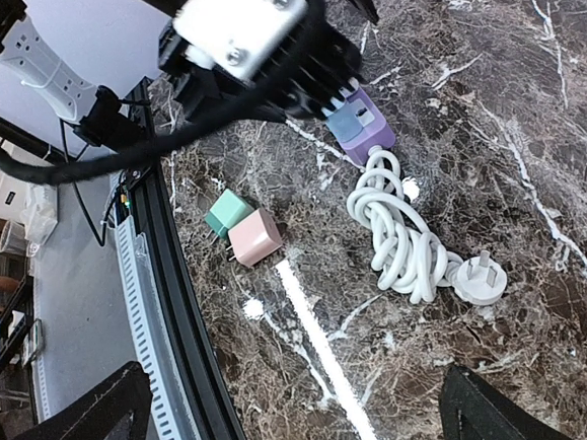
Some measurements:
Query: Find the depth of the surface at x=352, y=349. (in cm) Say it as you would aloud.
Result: twenty-seven centimetres
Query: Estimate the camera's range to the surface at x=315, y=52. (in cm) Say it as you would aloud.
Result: ten centimetres
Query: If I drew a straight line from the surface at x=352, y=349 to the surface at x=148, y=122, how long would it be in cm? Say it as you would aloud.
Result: fifty-three centimetres
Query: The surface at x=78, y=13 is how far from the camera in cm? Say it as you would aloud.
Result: fifty-one centimetres
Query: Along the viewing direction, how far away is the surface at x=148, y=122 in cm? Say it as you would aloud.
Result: fifty-nine centimetres
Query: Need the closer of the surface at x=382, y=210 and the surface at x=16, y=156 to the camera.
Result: the surface at x=382, y=210
